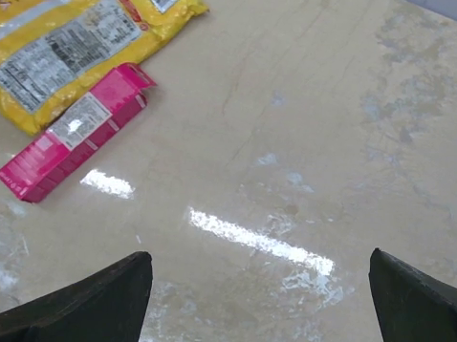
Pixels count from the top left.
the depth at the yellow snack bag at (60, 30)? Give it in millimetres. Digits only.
378
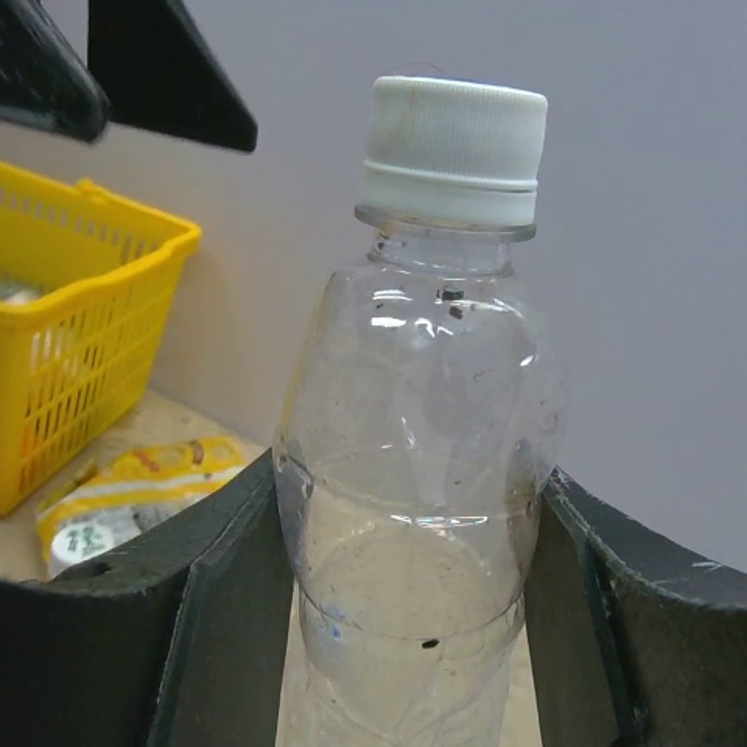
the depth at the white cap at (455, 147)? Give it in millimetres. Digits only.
96
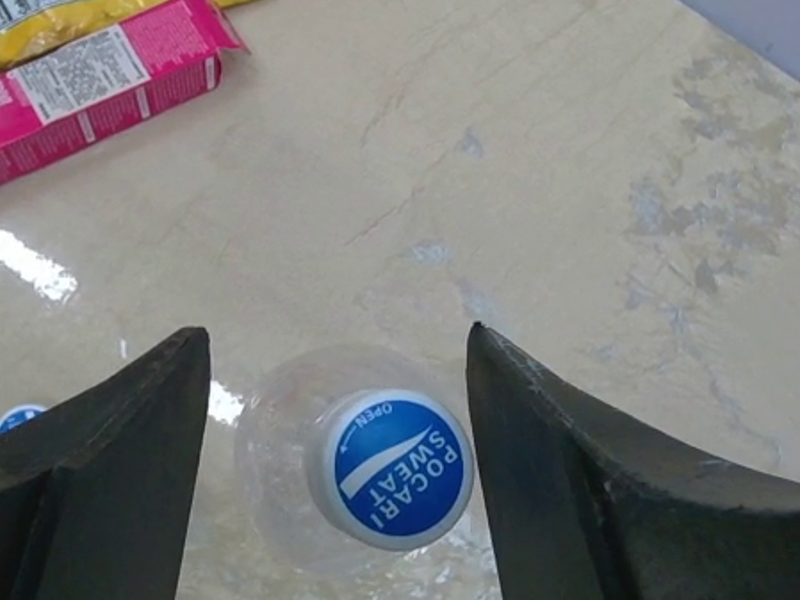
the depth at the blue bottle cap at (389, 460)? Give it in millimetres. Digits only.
125
